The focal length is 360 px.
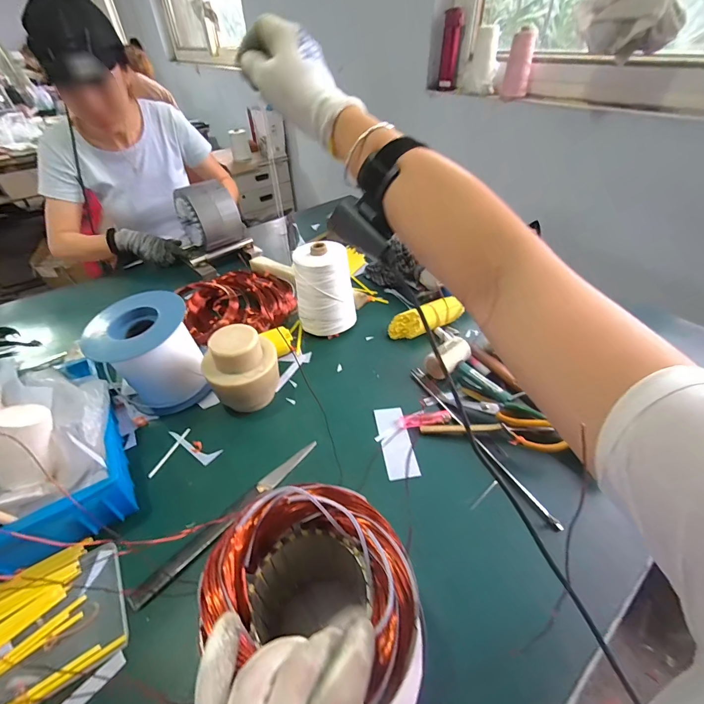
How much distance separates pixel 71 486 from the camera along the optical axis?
434 mm

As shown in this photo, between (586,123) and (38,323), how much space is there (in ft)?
5.397

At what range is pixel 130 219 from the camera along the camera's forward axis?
1.054 m

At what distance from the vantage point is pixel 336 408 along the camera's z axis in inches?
23.05

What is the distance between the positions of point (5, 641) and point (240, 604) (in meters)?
0.335

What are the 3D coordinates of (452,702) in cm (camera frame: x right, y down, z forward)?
(10.3, 35.8, 36.4)

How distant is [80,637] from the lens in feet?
1.202

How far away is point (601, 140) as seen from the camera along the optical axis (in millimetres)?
1139

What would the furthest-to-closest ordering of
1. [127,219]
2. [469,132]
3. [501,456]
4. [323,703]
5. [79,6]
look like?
[469,132] → [127,219] → [79,6] → [501,456] → [323,703]

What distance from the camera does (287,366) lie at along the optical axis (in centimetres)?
65.6

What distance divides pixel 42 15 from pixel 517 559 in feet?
4.210

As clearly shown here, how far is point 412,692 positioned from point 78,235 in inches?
48.40

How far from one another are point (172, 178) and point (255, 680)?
1.227 metres

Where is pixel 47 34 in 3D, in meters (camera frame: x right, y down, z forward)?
(-0.634, -0.661, 0.742)

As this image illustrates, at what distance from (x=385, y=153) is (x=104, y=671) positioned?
550 millimetres

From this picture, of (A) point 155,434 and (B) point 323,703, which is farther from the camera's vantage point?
(A) point 155,434

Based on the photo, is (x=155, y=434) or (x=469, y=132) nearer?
(x=155, y=434)

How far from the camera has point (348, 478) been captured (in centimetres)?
49.5

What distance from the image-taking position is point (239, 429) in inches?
22.25

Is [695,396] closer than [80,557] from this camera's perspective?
Yes

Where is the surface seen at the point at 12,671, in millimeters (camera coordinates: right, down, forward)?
(-335, 315, 351)

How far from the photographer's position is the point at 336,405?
590 mm

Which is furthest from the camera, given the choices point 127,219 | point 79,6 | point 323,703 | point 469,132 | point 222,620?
point 469,132
